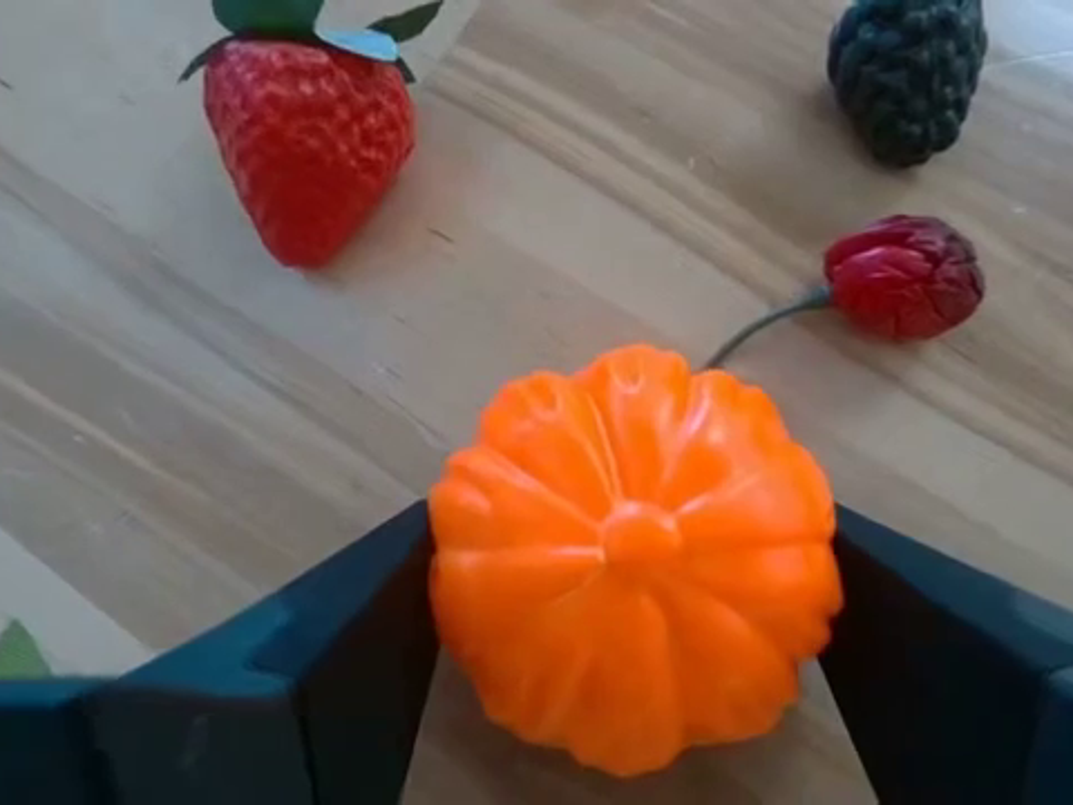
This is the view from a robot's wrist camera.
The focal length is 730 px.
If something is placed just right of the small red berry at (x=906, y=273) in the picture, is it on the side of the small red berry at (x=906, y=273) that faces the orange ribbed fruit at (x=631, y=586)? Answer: no
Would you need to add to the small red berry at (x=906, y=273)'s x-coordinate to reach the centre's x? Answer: no
